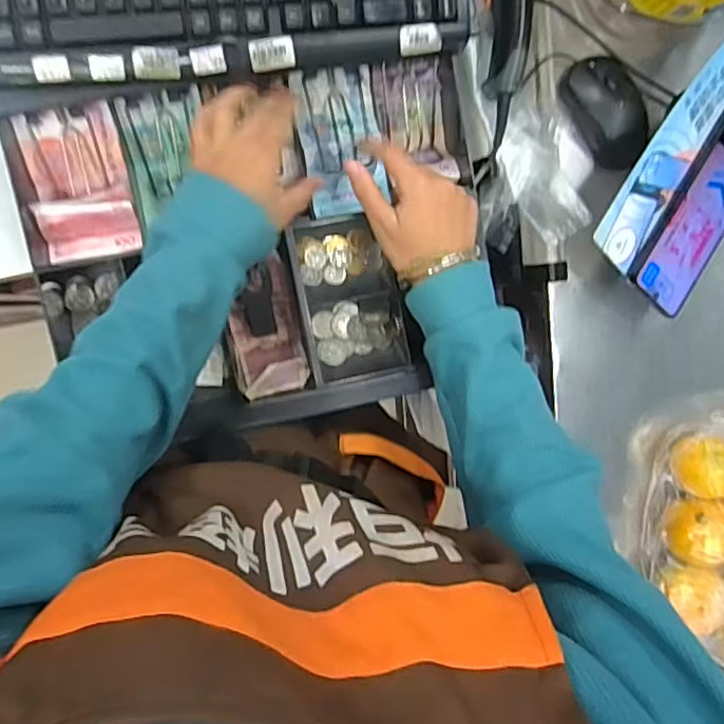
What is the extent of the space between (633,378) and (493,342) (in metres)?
0.28

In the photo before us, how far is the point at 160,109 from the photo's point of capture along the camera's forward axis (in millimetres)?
500

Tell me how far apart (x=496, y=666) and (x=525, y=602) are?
0.05 meters

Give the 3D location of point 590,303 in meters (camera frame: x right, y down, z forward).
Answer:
(0.232, -0.062, 0.636)

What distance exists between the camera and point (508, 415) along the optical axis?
1.412 feet

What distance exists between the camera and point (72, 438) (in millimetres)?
354

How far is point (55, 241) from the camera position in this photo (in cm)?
51.1

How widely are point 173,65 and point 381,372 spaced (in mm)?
293

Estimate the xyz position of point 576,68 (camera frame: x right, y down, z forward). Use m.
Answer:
(0.210, -0.291, 0.595)

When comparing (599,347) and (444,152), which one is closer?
(444,152)

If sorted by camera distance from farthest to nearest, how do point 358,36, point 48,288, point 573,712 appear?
point 48,288 → point 358,36 → point 573,712

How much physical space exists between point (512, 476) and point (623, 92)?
407 mm

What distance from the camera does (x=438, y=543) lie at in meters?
0.33

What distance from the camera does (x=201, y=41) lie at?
0.43 meters

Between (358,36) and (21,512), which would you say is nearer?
(21,512)

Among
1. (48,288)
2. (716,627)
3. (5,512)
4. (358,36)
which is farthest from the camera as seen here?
(716,627)

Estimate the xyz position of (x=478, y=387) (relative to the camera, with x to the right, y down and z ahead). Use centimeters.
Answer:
(8.1, 1.7, 44.1)

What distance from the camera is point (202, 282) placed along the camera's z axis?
15.95 inches

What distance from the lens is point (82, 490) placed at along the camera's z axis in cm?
34.9

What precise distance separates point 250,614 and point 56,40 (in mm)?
397

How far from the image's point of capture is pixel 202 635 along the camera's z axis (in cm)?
23.7

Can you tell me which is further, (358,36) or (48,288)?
(48,288)

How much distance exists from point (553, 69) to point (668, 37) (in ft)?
0.45
